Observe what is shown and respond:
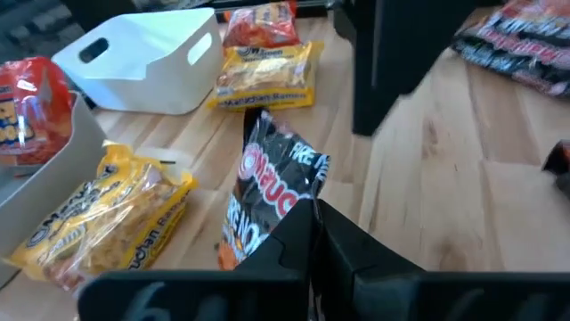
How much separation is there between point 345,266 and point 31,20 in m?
3.909

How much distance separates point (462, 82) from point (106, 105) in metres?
0.464

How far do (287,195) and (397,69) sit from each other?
0.068 m

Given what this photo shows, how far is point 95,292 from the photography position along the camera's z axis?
3.5 cm

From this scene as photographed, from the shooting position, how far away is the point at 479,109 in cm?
28.4

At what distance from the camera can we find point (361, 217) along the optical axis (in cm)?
22.9

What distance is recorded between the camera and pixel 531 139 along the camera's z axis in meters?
0.247

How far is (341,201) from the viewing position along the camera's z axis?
0.243 metres

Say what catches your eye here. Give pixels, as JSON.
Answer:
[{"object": "dark Maruchan noodle packet", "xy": [271, 186]}]

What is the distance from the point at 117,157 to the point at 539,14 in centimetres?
45.6

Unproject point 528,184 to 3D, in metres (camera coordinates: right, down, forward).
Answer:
(0.187, 0.016, 0.221)

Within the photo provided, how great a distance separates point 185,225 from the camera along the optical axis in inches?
10.05

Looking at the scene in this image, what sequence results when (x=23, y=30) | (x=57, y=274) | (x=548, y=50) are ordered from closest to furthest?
(x=57, y=274) < (x=548, y=50) < (x=23, y=30)

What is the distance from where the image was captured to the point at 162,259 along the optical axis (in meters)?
0.236

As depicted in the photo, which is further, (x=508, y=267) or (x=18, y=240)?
(x=18, y=240)

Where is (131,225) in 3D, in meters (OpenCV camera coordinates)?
(-0.117, 0.047, 0.216)

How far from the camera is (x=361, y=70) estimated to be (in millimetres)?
145

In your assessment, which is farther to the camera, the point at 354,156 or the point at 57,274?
the point at 354,156
